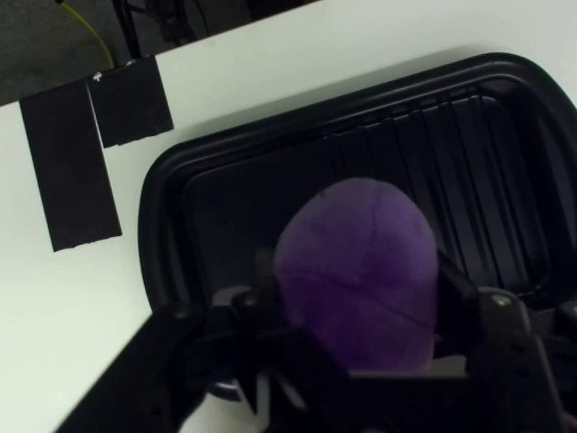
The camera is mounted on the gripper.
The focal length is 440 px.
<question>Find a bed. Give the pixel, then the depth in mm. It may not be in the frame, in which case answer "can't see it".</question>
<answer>can't see it</answer>
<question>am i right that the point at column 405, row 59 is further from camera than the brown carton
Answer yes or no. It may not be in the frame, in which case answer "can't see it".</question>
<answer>can't see it</answer>
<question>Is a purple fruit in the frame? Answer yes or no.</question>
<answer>yes</answer>
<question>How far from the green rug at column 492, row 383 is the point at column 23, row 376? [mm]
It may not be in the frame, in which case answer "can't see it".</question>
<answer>can't see it</answer>
